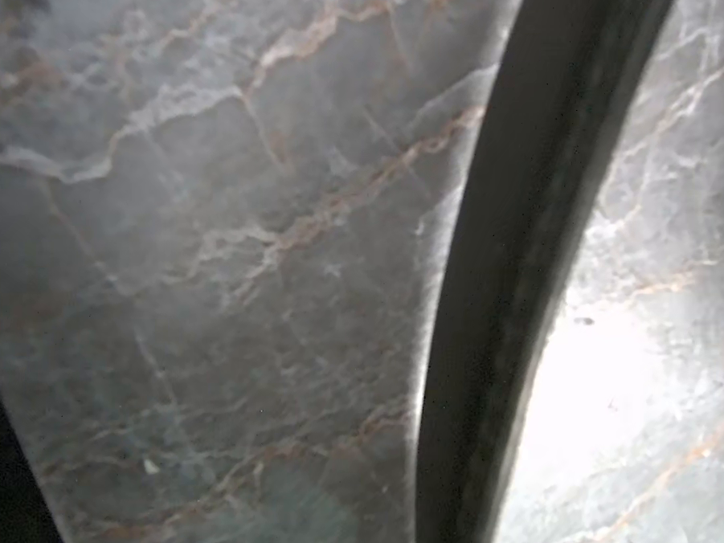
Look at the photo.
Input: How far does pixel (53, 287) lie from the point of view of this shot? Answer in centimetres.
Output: 8.2 centimetres
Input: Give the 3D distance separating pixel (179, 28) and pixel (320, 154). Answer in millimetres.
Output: 24 millimetres
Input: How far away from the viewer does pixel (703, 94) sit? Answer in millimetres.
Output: 92 millimetres
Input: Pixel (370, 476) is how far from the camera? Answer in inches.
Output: 3.9 inches
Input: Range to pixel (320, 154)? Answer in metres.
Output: 0.083 metres
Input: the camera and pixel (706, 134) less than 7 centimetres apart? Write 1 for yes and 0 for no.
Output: 0
